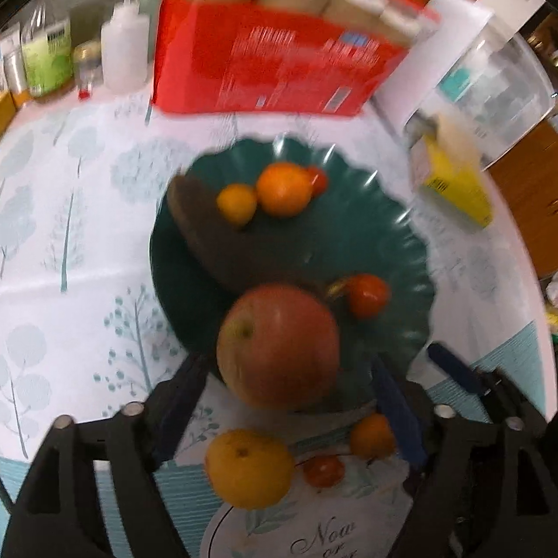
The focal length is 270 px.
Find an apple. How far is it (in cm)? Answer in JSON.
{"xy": [278, 352], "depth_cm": 11.5}
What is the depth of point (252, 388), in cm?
11.9
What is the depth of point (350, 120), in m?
0.334
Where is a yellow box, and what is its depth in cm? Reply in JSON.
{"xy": [455, 183], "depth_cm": 27.8}
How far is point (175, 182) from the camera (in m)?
0.163
